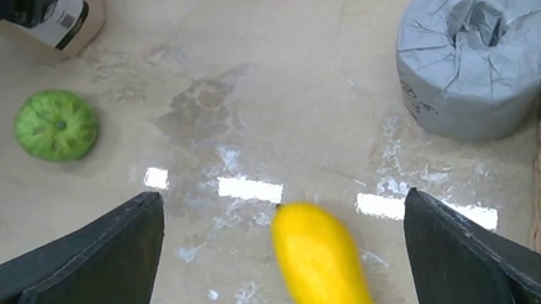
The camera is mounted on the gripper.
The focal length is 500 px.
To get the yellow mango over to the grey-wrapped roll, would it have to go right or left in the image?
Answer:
Right.
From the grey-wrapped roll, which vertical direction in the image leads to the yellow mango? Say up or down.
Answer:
Down.
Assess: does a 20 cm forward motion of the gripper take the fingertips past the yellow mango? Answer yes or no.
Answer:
Yes.
